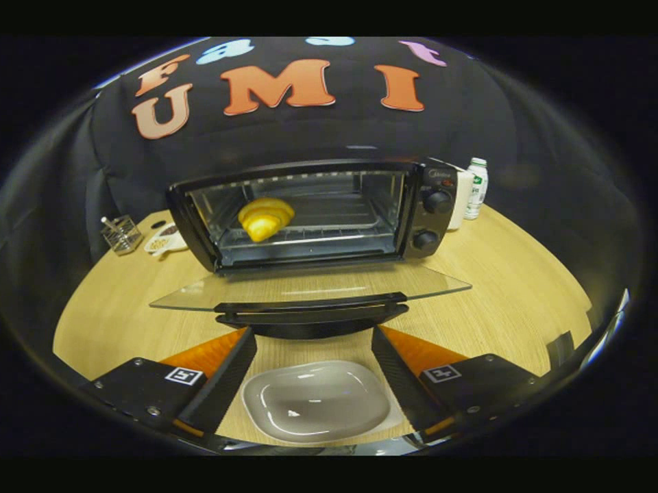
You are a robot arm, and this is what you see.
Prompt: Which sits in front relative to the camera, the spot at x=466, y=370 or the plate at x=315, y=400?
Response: The spot at x=466, y=370 is closer.

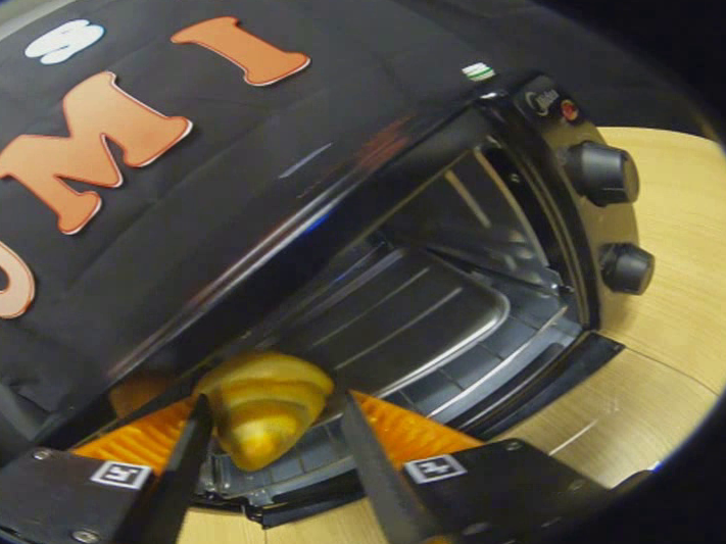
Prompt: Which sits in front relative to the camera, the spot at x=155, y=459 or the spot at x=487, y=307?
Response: The spot at x=155, y=459 is closer.

